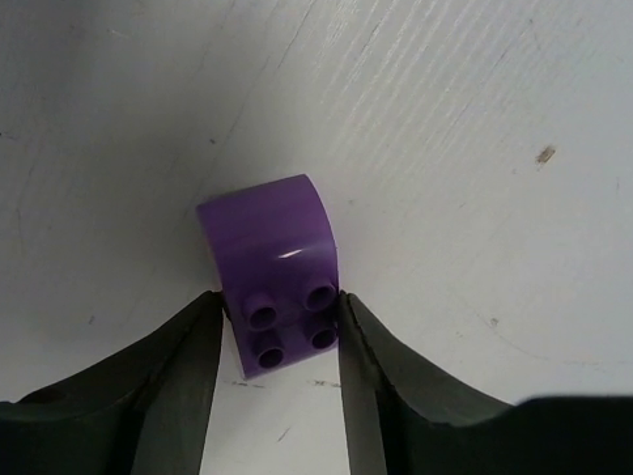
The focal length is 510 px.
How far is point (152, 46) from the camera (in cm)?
11.2
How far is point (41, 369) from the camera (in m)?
0.155
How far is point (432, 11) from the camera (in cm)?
12.4
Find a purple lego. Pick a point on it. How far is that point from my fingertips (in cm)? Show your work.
Where the fingertips would meet: at (278, 304), depth ≈ 14.9 cm
Purple lego: at (268, 232), depth ≈ 12.9 cm
Forward = object depth - fingertip depth = 12.9 - 14.9 = -2.0 cm
Right of the fingertips ≈ -0.1 cm
Down from the fingertips ≈ -2.0 cm
Straight-line distance = √(forward² + right² + down²) = √((-2.0)² + (-0.1)² + (-2.0)²) = 2.8 cm
